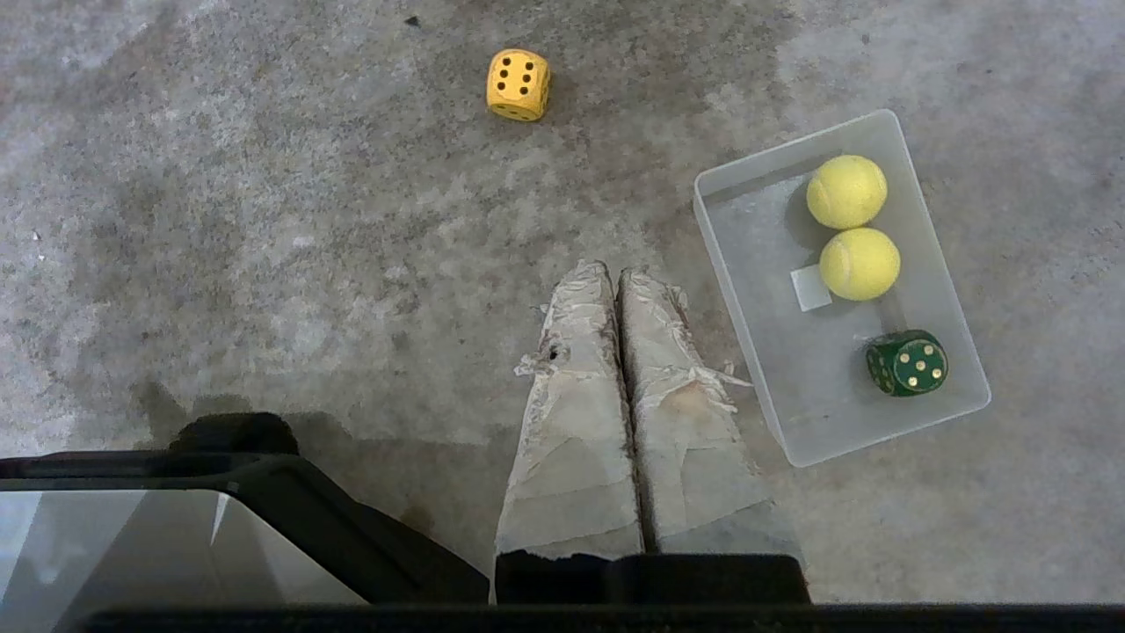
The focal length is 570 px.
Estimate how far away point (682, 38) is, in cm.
55.5
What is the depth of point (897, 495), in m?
0.552
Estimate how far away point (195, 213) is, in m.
0.586
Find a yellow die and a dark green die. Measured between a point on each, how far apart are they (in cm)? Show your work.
Yellow die: pixel (519, 83), depth ~ 51.4 cm
Dark green die: pixel (906, 362), depth ~ 49.9 cm
Offset across the image ~ 42.8 cm
Depth offset = 51.4 - 49.9 = 1.5 cm
Total distance = sqrt(offset across the image**2 + depth offset**2) = sqrt(42.8**2 + 1.5**2) = 42.8 cm
